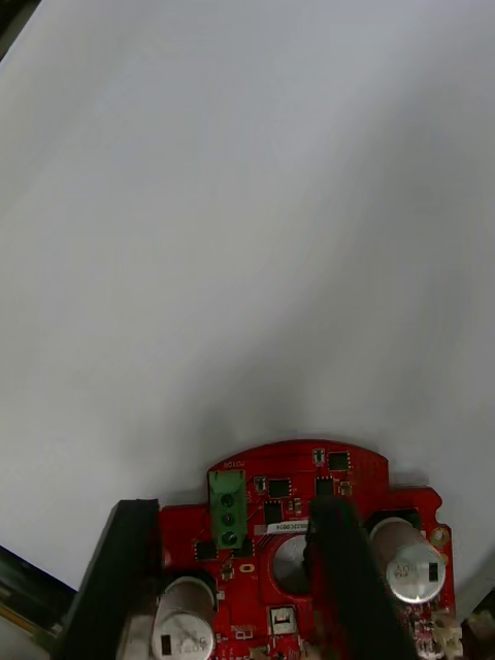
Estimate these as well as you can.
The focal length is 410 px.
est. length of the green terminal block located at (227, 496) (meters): 0.020
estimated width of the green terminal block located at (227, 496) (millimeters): 10
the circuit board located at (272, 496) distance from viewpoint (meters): 0.118
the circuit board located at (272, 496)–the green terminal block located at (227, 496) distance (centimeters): 1.4
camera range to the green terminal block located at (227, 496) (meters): 0.115
